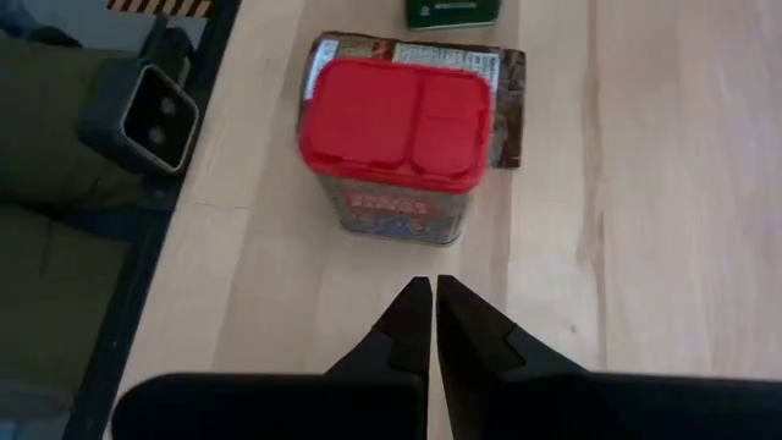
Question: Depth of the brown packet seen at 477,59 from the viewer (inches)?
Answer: ~9.2 in.

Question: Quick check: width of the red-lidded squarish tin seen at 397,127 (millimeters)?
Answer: ~65 mm.

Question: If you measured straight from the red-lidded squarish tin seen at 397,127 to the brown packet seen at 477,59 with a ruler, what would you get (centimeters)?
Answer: ~12.6 cm.

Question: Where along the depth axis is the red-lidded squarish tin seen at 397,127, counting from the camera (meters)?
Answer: ~0.136 m.

